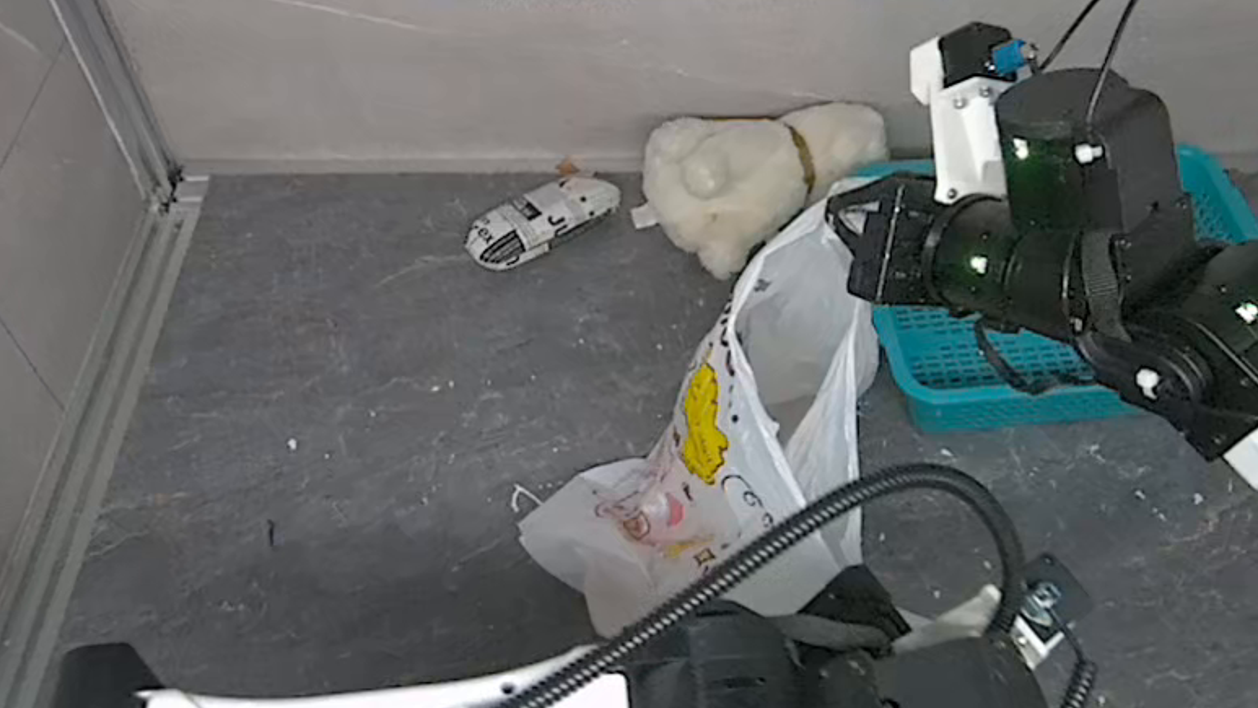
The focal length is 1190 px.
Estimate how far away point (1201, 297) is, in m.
0.483
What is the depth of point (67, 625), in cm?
92.9
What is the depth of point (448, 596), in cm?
93.7
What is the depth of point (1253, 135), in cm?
125.5
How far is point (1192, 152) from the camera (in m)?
1.098
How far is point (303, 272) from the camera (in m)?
1.147
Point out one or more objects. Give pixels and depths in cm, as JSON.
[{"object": "small white toy car", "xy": [523, 228], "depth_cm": 113.7}, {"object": "white plush bear toy", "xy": [718, 187], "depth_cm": 106.4}]
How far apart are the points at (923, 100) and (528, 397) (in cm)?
54.2
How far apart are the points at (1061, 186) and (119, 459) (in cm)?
84.7
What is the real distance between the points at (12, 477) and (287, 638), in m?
0.316
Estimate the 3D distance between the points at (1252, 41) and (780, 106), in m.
0.457
